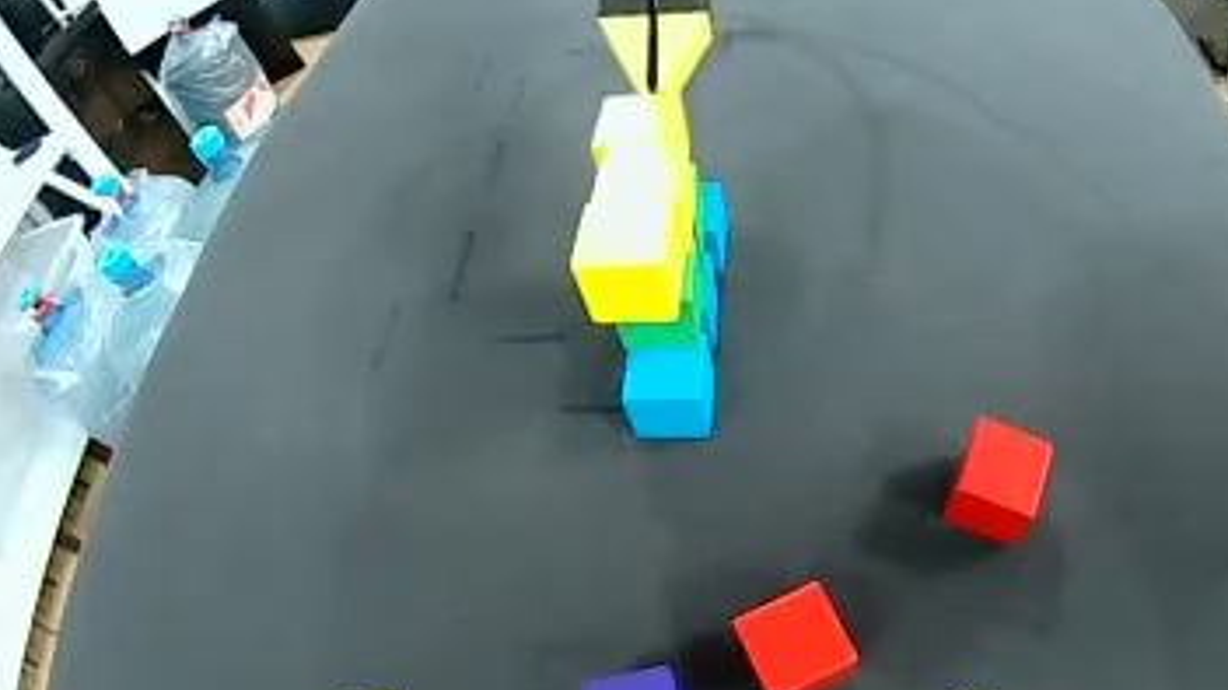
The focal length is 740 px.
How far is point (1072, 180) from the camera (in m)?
0.330
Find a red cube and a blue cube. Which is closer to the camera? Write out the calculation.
Red cube: at (1005, 460), depth ≈ 23.9 cm
Blue cube: at (662, 376), depth ≈ 27.3 cm
Comparison: 23.9 < 27.3
Answer: red cube
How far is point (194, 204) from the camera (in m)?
1.128
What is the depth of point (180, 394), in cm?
35.8
